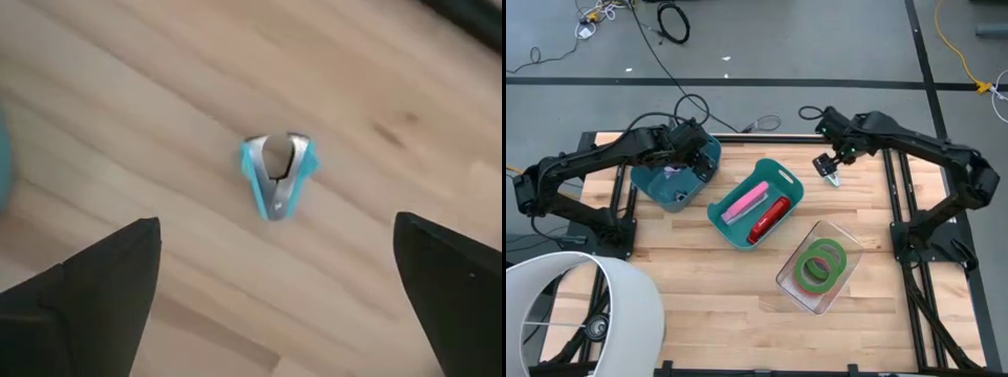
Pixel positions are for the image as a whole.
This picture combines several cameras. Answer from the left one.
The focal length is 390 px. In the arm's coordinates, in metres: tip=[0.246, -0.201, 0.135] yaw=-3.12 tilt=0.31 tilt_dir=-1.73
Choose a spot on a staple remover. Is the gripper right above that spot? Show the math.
Staple remover: pixel (283, 180)
Going straight down, the gripper lands at: (248, 180)
Offset right in the image ≈ 0.021 m
Offset up in the image ≈ 0.001 m
Image right, in the arm's axes = (cos(yaw), sin(yaw)) = (cos(-3.12), sin(-3.12)) = (-1.000, -0.022)
Image up, in the arm's axes = (-sin(yaw), cos(yaw)) = (0.022, -1.000)
Move = offset right × image right + offset up × image up = 0.021 × (-1.000, -0.022) + 0.001 × (0.022, -1.000) = (-0.021, -0.001) m
Goal = tip + move = (0.246, -0.201) + (-0.021, -0.001) = (0.225, -0.202) m
Length of the move = √((-0.021)² + (-0.001)²) = 0.021 m
Lined up (within 0.02 m)? 0.021 ≥ 0.02, so no
